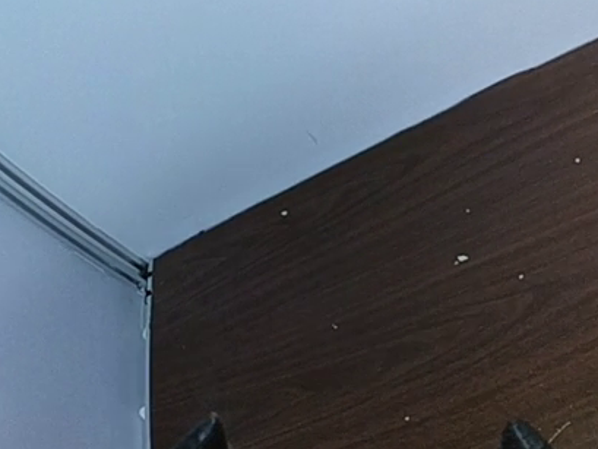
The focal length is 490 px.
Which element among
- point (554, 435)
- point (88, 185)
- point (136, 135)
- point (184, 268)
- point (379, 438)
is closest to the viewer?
point (554, 435)

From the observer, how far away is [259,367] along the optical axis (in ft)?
1.493

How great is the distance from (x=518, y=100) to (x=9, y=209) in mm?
572

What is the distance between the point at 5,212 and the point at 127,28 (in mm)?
259

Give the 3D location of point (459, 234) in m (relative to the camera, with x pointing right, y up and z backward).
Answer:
(0.141, -0.010, -0.416)

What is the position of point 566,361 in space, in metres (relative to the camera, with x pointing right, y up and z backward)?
(0.191, -0.103, -0.311)

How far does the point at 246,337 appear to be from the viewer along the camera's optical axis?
1.588ft

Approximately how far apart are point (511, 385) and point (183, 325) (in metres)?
0.355

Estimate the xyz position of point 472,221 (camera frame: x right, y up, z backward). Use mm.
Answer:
(154, 2, -416)

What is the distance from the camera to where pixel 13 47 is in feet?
1.291

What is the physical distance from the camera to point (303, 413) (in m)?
0.407

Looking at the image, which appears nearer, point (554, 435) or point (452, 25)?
point (554, 435)

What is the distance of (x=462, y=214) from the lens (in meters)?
0.425

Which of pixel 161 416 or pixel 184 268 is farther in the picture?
pixel 184 268

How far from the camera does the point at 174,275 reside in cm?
59.2

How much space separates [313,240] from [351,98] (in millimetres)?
151

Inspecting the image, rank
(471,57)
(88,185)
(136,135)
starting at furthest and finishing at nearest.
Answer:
1. (88,185)
2. (136,135)
3. (471,57)

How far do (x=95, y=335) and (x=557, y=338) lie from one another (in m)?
0.491

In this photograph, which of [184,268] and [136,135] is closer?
[136,135]

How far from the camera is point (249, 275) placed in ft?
1.724

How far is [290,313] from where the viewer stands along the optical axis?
470mm

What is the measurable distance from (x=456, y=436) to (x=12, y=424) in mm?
393

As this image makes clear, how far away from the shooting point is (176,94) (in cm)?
46.7
